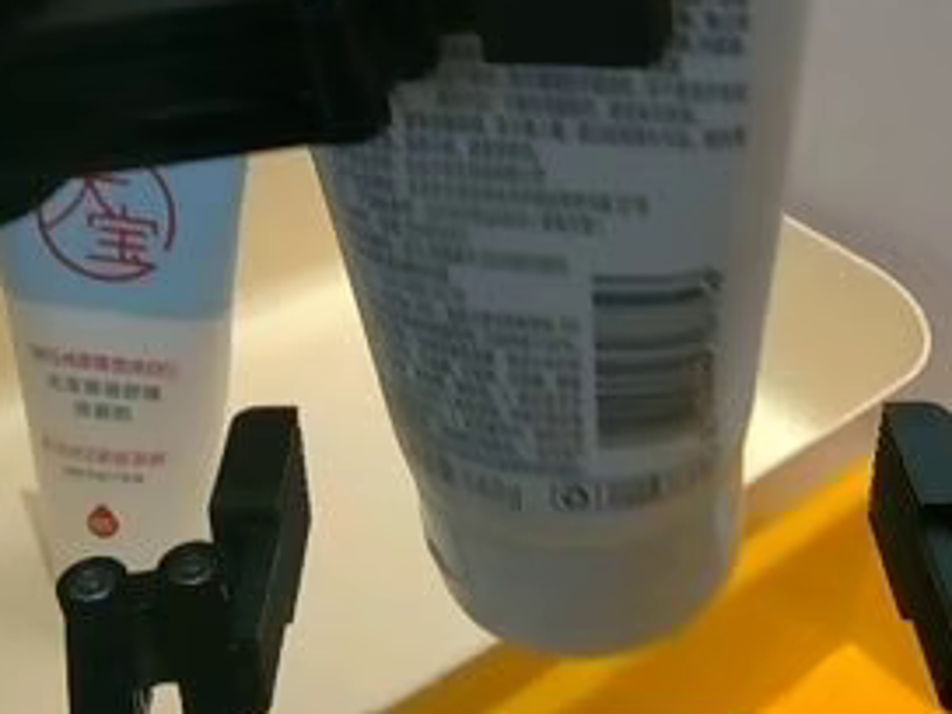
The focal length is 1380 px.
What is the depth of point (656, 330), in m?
0.164
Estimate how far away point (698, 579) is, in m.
0.202
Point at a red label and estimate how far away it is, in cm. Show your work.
Pixel: (110, 225)
Opposite edges: (40, 227), (173, 227)
Apparent size = 173 - 40 = 133 px
True size ≈ 3.7 cm
Distance = focal length · true size / apparent size = 1380 · 3.7 / 133 = 38.4 cm
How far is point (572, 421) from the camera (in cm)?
17.5
